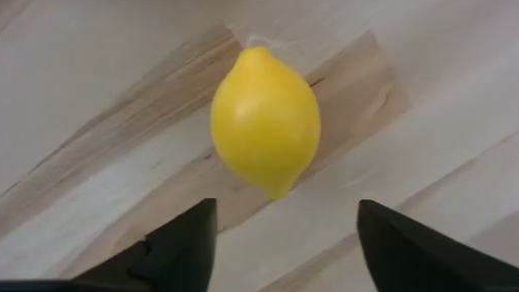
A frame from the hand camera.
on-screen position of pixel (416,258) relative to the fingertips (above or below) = below
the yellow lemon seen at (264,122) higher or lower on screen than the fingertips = higher
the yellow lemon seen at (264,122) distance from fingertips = 4.2 centimeters
